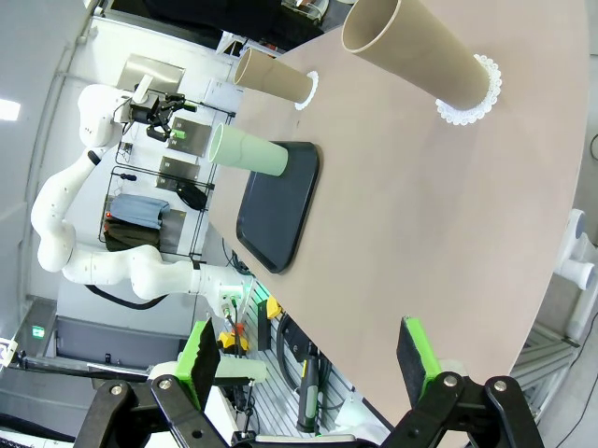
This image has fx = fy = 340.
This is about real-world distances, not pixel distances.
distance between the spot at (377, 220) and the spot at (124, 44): 450 cm.
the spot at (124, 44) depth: 343 cm.
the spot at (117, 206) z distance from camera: 387 cm.
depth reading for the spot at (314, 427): 64 cm.
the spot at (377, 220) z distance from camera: 45 cm.
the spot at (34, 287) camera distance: 362 cm.
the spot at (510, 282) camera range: 27 cm.
